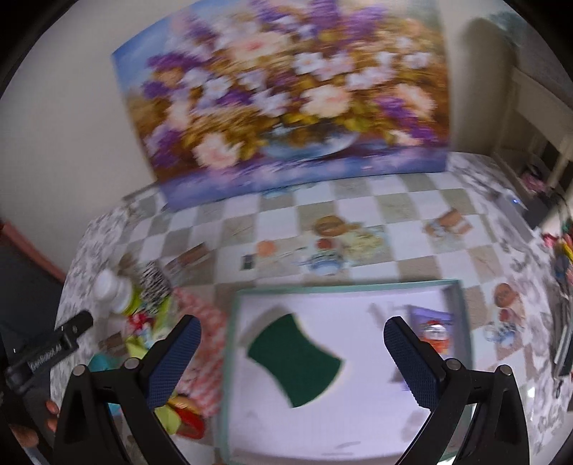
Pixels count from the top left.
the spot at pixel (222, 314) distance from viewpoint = 280 millimeters
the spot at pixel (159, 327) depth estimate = 242 millimeters
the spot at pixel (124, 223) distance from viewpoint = 464 millimeters
